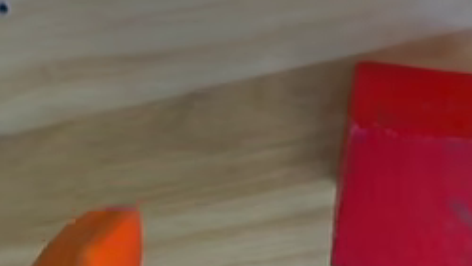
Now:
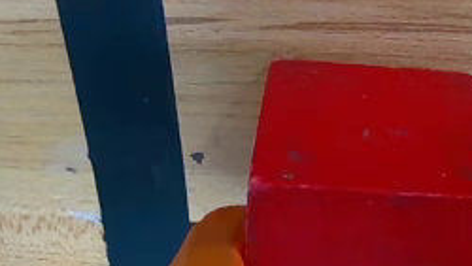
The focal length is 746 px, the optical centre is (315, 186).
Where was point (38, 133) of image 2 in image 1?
out of view
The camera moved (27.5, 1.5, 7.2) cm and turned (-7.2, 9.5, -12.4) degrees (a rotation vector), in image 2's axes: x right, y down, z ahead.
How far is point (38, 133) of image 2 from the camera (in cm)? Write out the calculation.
In image 1: out of view, so can't triangulate
Depth by eye ≈ 15.5 cm
